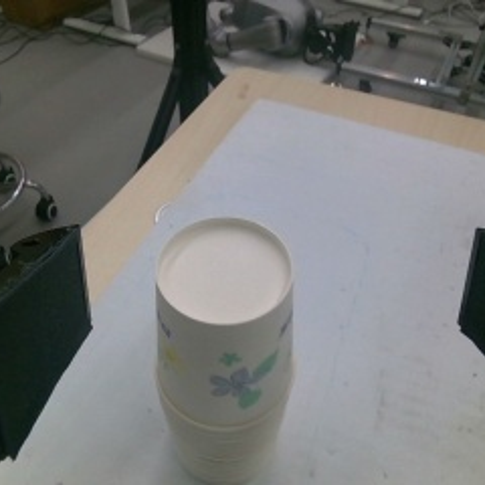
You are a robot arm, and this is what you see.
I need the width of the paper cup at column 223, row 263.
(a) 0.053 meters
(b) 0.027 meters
(a) 0.053 meters

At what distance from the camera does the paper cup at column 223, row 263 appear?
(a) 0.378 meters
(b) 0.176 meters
(b) 0.176 meters

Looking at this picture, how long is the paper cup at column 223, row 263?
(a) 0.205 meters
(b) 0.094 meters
(b) 0.094 meters

